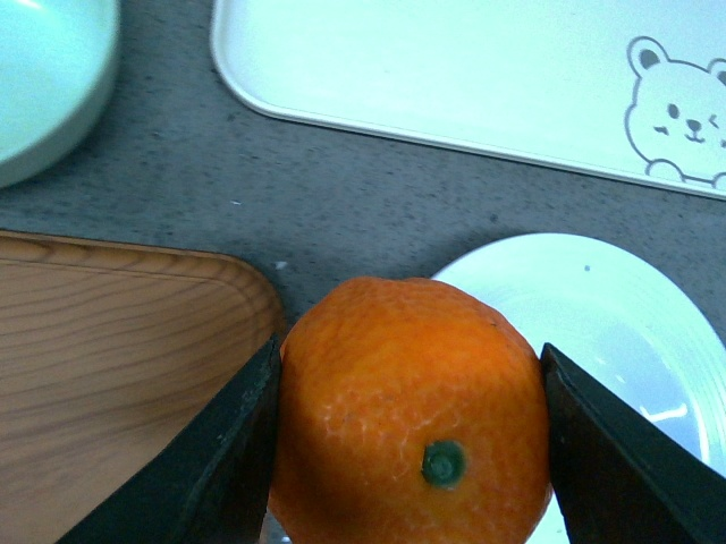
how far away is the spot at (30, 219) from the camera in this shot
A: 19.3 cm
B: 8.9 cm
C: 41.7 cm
A: 19.3 cm

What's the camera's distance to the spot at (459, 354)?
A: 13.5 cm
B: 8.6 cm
B: 8.6 cm

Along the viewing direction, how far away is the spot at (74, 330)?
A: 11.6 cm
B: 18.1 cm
B: 18.1 cm

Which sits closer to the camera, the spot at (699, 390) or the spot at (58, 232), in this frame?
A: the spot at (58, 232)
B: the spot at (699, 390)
A: the spot at (58, 232)

